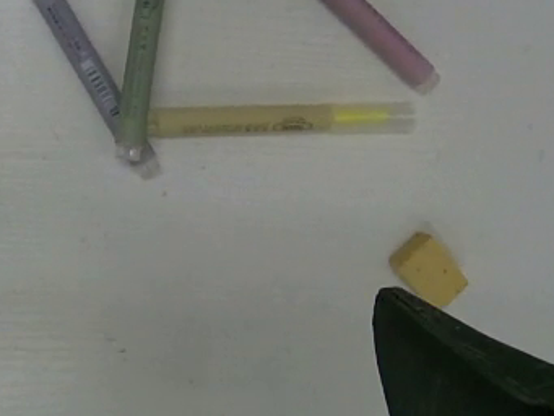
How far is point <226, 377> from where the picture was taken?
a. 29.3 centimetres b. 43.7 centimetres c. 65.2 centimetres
a
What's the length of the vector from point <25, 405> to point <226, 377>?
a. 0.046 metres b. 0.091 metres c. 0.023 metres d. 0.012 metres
b
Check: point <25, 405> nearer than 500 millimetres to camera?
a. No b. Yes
b
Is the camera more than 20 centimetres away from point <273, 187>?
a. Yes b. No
a
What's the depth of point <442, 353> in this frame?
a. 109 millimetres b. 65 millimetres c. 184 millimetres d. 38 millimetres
a
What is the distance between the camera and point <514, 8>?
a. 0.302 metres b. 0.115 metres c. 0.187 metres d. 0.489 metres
a
